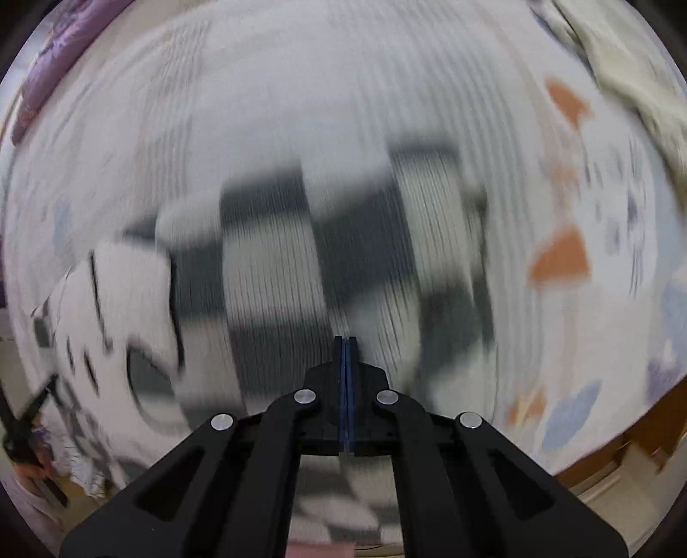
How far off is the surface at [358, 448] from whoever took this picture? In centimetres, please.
6.7cm
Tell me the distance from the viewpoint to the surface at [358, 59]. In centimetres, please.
12.8cm
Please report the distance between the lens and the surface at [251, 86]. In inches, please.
5.3in
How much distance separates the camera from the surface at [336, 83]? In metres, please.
0.130m
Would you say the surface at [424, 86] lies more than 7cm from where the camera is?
yes
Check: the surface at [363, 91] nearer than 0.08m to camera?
no
